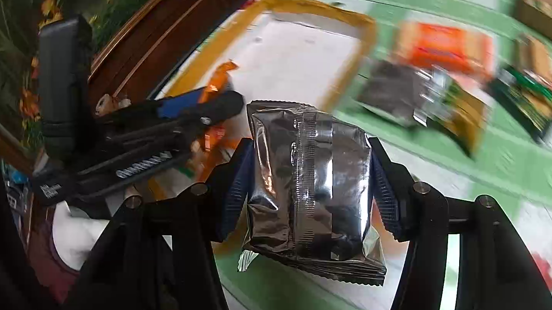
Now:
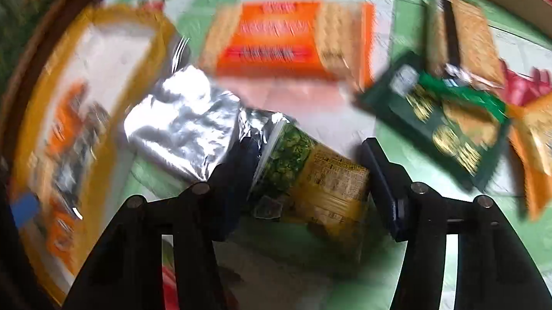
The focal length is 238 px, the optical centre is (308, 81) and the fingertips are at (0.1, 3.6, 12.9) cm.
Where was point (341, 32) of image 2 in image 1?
[476, 48]
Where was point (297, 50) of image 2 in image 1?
[456, 53]
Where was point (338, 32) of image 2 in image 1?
[474, 48]
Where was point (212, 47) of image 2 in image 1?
[406, 45]
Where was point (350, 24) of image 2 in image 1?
[479, 45]
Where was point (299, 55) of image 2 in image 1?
[457, 56]
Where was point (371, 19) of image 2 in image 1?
[488, 44]
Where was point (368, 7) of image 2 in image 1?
[487, 38]
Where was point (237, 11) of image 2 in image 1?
[417, 26]
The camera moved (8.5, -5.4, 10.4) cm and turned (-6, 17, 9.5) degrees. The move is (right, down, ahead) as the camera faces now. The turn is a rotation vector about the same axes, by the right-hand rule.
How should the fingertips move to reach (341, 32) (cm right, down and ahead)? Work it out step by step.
In image 1: (476, 48)
Lens distortion: too large to triangulate
Depth by eye: about 14.2 cm
Right of the camera = (x - centre x) * depth / focal length = (341 - 308) * 14.2 / 238 = 2.0 cm
Down from the camera = (y - centre y) * depth / focal length = (32 - 81) * 14.2 / 238 = -2.9 cm
Offset = (right, down, depth) - fingertips = (2.0, -2.9, 14.2) - (0.1, 3.6, 12.9) = (1.9, -6.5, 1.3) cm
If I closed now, would that point be between the fingertips? no
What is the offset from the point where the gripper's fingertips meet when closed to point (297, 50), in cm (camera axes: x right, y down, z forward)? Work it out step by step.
In image 1: (456, 53)
Lens distortion: too large to triangulate
Depth by eye: about 13.9 cm
Right of the camera = (x - centre x) * depth / focal length = (297 - 308) * 13.9 / 238 = -0.6 cm
Down from the camera = (y - centre y) * depth / focal length = (50 - 81) * 13.9 / 238 = -1.8 cm
Offset = (right, down, depth) - fingertips = (-0.6, -1.8, 13.9) - (0.1, 3.6, 12.9) = (-0.7, -5.4, 1.0) cm
If I closed now, would that point be between the fingertips? no
